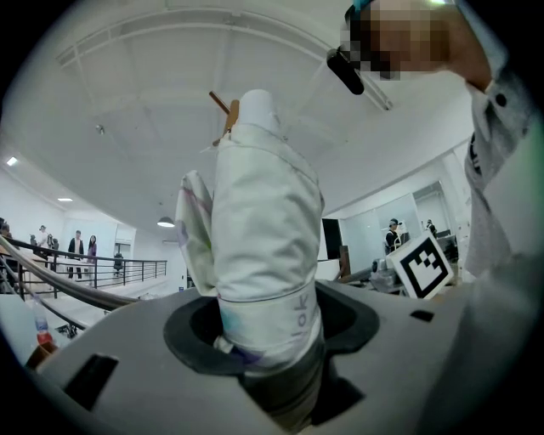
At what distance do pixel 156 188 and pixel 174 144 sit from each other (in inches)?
75.27

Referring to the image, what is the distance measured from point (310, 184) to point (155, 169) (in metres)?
4.319

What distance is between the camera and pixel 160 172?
9.265 ft

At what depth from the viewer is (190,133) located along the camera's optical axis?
223.0cm

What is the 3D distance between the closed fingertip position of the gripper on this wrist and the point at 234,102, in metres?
0.525

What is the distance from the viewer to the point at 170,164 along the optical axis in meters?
2.728

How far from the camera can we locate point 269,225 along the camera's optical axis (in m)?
0.066

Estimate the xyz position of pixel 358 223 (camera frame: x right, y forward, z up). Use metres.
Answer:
(3.255, 4.363, -0.248)

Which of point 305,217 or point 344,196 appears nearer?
point 305,217

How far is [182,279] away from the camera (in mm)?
5813

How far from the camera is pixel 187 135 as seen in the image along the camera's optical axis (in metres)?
2.240

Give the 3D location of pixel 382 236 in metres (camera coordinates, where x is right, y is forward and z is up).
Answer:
(3.662, 3.479, -0.670)

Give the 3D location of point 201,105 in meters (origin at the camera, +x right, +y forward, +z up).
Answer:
(-1.315, 1.765, 2.066)

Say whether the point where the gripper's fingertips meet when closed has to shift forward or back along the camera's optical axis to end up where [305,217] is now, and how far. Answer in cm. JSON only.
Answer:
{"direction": "back", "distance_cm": 3.2}

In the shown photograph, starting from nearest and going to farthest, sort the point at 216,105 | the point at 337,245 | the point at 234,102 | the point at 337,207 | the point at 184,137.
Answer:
the point at 234,102 < the point at 216,105 < the point at 184,137 < the point at 337,207 < the point at 337,245

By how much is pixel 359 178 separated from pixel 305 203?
10.490 ft

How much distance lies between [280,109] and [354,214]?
435.4 cm

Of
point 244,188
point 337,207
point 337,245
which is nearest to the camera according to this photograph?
point 244,188

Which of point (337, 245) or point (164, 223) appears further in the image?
point (337, 245)

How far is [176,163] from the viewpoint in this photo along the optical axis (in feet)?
9.093

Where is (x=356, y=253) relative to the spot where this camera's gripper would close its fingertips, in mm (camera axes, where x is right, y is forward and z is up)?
(3166, 4155, -1354)

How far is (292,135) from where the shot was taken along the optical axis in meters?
2.676

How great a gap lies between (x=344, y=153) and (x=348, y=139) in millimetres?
377

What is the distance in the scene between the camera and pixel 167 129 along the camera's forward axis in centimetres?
194.6

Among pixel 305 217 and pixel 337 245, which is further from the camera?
pixel 337 245

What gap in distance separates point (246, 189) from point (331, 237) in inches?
195.30

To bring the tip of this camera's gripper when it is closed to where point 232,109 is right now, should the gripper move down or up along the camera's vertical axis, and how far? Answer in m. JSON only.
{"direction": "up", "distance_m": 0.394}
